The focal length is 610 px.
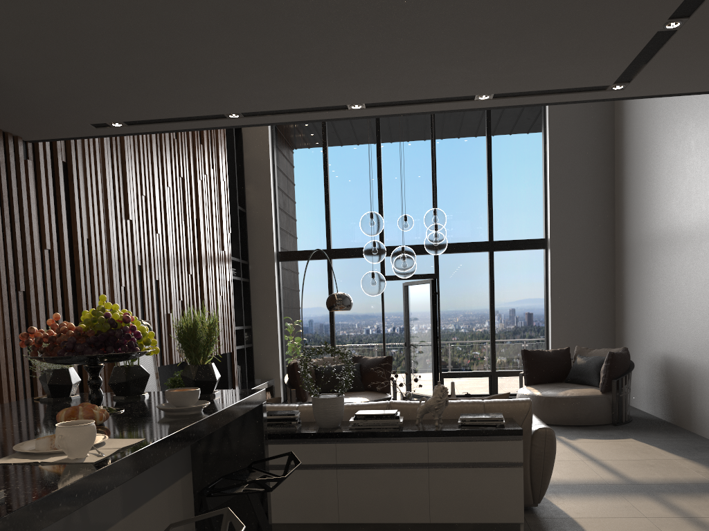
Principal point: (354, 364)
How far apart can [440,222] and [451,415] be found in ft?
7.98

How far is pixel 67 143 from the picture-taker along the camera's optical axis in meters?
4.43

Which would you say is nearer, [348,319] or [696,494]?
[696,494]

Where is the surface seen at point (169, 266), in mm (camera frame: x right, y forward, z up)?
(-1878, 6167, 994)

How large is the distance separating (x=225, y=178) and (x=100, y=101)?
4.91m

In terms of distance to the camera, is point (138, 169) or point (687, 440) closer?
point (138, 169)

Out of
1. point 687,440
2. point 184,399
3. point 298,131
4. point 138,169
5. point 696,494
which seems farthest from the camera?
point 298,131

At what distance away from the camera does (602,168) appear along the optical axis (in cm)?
907

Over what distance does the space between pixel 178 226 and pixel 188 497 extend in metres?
4.76

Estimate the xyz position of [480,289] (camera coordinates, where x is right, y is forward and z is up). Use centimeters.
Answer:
(201, 966, 119)

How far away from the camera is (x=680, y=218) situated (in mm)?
6870

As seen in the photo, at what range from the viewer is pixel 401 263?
18.4 ft

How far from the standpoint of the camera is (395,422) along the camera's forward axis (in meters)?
3.85

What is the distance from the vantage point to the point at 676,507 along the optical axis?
4252 millimetres

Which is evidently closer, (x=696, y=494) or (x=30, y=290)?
(x=30, y=290)

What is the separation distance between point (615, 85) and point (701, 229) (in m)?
3.71

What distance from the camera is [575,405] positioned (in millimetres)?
7212

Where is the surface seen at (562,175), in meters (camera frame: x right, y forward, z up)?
(3.14, 9.14, 2.84)

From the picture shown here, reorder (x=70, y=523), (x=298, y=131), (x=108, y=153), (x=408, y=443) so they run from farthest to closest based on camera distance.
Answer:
1. (x=298, y=131)
2. (x=108, y=153)
3. (x=408, y=443)
4. (x=70, y=523)

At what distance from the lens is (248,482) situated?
1.69 metres

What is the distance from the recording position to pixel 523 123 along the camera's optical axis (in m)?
9.39

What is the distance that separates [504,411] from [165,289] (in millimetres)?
3697

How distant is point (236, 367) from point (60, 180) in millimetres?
4313
